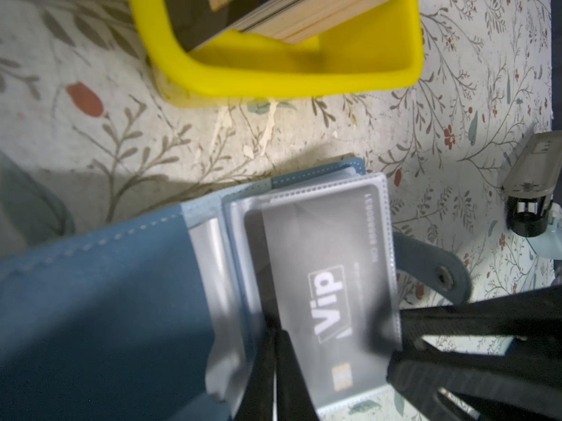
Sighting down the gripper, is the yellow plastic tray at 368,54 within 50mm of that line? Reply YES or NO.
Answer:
NO
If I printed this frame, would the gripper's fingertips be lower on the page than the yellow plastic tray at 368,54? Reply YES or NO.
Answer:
YES.
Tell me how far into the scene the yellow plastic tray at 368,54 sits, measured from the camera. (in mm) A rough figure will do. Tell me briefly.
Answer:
Looks like 95mm.
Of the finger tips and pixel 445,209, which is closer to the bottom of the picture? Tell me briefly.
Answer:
The finger tips are closer to the bottom edge than pixel 445,209.
